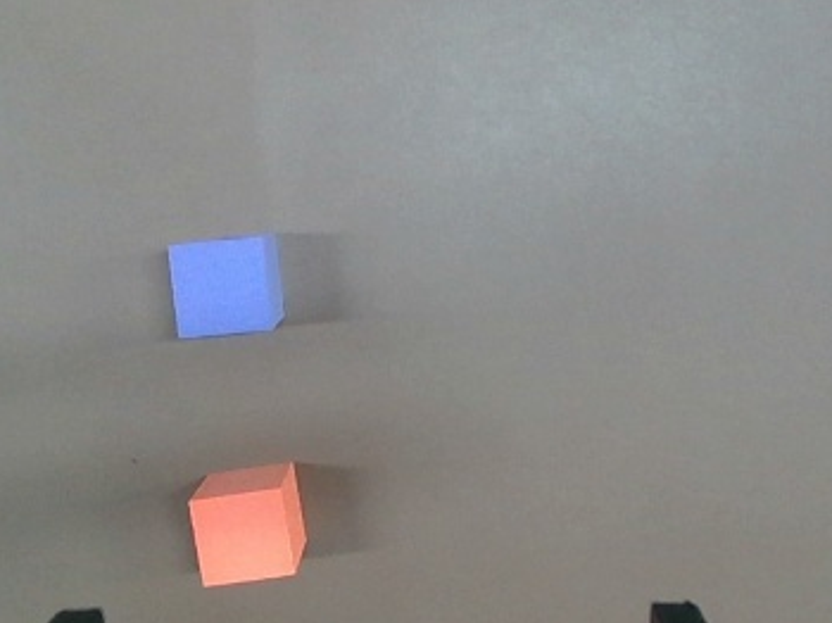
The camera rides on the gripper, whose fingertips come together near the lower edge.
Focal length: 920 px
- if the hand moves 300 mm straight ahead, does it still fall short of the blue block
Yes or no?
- Yes.
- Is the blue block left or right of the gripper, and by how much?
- 119 mm to the left.
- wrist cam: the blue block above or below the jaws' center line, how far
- 15 mm up.
